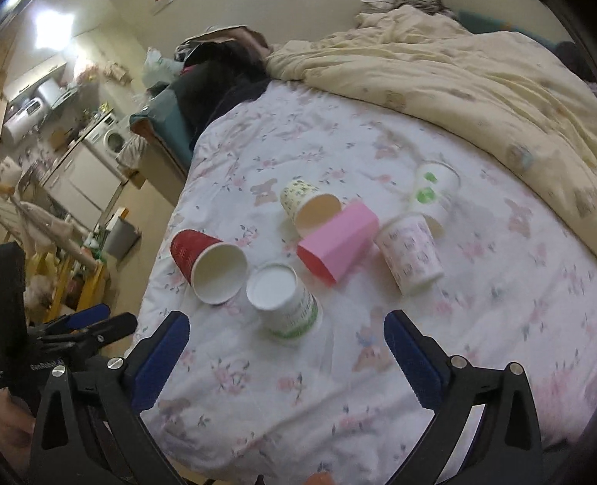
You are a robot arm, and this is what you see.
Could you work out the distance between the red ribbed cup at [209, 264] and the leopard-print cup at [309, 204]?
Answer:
15.2 centimeters
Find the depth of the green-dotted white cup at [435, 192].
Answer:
24.9 centimeters
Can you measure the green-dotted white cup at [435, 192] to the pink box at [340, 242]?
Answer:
13.4 centimeters
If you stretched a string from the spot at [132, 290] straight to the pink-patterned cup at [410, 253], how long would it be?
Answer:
144.3 centimeters
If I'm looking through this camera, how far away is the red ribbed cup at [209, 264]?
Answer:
29.6 centimeters
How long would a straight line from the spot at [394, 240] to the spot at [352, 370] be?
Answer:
14.2 centimeters
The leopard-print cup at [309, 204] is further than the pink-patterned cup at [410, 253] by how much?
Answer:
7.1 centimeters
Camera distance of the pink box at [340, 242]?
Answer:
25.7 centimeters
